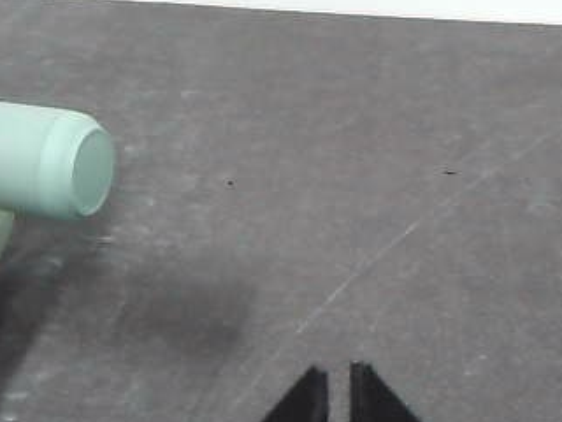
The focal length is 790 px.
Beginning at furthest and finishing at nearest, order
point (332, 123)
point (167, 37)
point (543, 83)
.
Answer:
point (167, 37) → point (543, 83) → point (332, 123)

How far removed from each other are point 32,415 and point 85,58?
0.36 metres

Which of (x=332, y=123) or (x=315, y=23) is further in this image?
(x=315, y=23)

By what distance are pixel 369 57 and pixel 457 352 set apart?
34.3 cm

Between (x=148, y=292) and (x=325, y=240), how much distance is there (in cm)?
9.2

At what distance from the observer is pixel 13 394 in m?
0.30

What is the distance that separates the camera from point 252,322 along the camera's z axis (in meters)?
0.34

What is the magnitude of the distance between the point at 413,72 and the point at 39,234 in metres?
0.31

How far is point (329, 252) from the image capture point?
1.266 ft

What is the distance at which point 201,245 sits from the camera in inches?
15.37

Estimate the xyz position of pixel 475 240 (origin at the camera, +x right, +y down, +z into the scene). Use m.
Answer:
(0.099, 0.015, 0.397)

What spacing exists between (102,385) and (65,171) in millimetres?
118

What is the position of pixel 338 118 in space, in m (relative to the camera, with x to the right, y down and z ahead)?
(0.038, -0.061, 0.519)

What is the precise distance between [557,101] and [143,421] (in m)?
0.39

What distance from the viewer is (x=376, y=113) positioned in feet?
1.73

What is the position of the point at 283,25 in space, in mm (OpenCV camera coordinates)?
(2, -158, 675)

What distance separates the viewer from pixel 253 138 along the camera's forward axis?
491mm

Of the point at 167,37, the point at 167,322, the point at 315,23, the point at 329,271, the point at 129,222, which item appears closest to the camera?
the point at 167,322

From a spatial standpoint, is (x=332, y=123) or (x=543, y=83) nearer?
(x=332, y=123)

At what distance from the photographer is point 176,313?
0.34 m

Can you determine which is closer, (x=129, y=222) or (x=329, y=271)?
(x=329, y=271)

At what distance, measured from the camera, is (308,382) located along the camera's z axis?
11.6 cm

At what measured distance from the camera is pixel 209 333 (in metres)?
0.34
